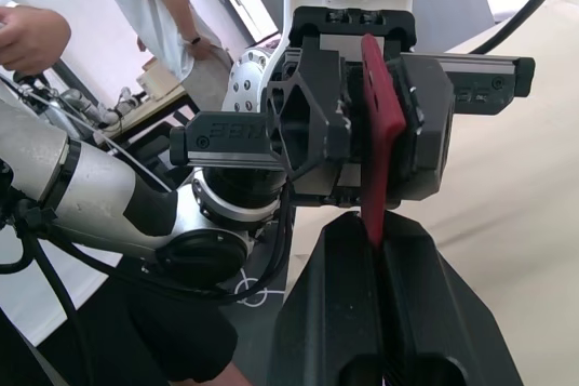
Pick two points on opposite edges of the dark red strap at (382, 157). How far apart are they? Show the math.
Actual span: about 3.3 cm
Edge pixels: (382, 235), (384, 60)
Span in the image = sqrt((384 - 382)^2 + (235 - 60)^2) = 175 px
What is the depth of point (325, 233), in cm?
8.1
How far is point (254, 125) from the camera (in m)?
0.137
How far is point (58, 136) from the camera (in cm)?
26.7
